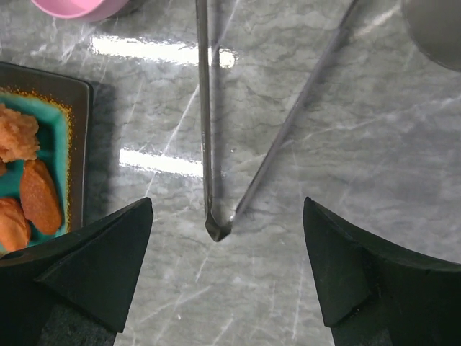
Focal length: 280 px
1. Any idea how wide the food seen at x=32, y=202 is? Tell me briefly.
roughly 3.3 cm
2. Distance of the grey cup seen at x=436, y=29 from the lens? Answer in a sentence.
It's 18.1 cm away.
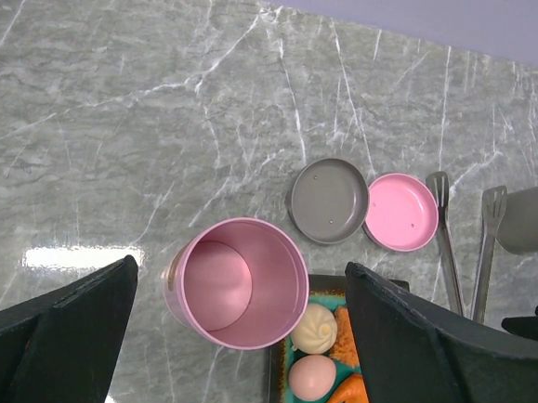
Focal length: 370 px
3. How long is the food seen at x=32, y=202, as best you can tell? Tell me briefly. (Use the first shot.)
Maybe 6.8 cm.
